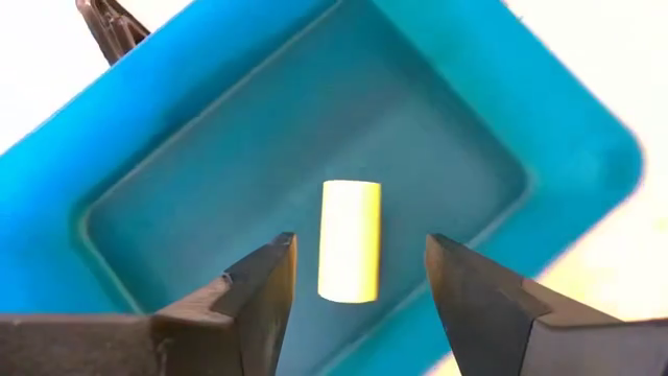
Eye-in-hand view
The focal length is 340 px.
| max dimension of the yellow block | 6.7 centimeters |
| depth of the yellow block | 18.6 centimeters |
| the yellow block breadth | 3.5 centimeters |
